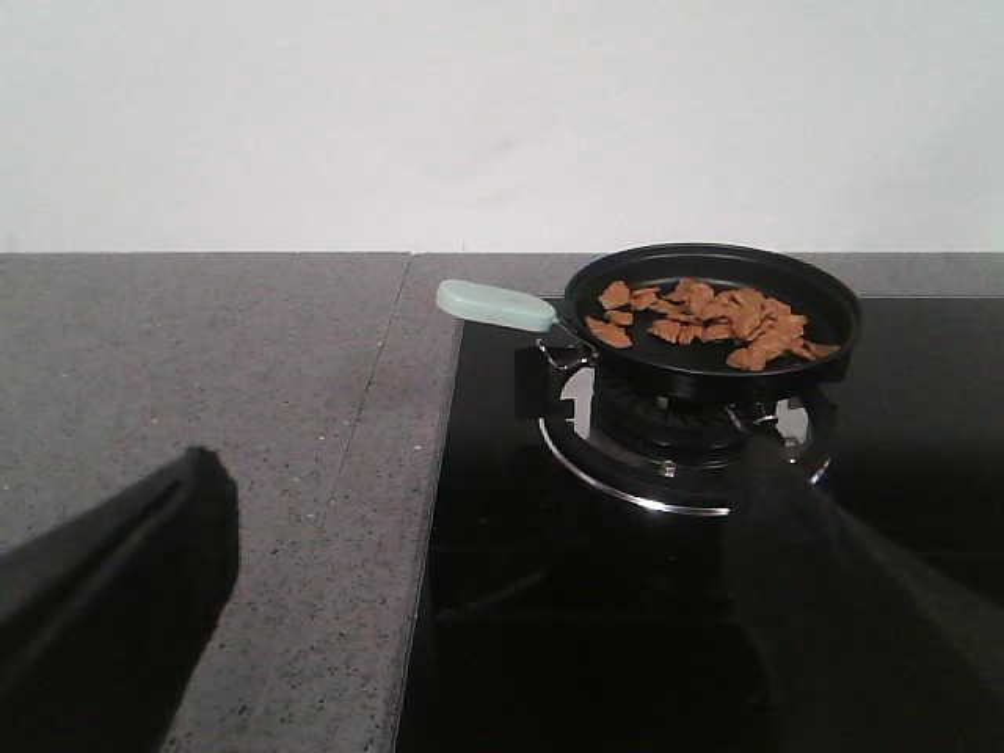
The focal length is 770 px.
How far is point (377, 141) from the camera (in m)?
0.670
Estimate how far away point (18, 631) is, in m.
0.067
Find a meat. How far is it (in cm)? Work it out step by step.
Position in the image: (744, 317)
Edge pixels: (601, 303), (805, 339)
Size in the image = sqrt((805 - 601)^2 + (339 - 303)^2) = 207 px
Actual size: about 12.1 cm
Distance from the camera = focal length * actual size / size in the image = 770 * 12.1 / 207 = 45.0 cm
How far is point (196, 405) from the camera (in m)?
0.518
